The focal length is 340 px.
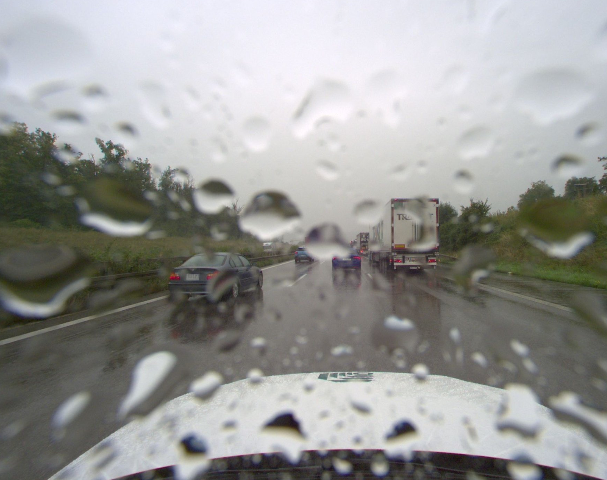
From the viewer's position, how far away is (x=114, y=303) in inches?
419

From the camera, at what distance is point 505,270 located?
1737 cm

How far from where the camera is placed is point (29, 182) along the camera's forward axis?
189 ft

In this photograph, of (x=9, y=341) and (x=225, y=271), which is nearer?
(x=9, y=341)

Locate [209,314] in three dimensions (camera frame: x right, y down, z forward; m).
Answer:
(-2.37, 1.93, 9.06)

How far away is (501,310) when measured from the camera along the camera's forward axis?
24.1 ft

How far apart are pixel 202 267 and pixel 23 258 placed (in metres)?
37.3

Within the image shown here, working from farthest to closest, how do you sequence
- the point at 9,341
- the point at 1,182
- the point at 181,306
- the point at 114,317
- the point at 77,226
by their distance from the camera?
the point at 77,226
the point at 1,182
the point at 181,306
the point at 114,317
the point at 9,341

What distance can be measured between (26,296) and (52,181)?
210 feet

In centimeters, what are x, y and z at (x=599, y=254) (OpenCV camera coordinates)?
(1488, 72, 1527)

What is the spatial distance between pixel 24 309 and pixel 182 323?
3.35m

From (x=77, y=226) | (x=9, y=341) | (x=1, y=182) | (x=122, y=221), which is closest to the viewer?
(x=9, y=341)

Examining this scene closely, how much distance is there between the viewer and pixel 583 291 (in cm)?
1136

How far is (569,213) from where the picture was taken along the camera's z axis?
22.6m

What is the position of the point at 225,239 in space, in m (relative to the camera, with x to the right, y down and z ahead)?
(-2.04, -0.01, 9.42)

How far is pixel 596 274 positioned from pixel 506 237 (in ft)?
43.6

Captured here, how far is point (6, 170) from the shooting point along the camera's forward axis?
2204 inches

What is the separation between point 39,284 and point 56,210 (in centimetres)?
5861

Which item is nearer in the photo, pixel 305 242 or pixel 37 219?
pixel 37 219

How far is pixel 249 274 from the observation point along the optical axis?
11293 mm

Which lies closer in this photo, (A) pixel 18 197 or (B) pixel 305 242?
(A) pixel 18 197

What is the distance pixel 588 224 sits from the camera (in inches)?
715

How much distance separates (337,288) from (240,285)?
1069 centimetres
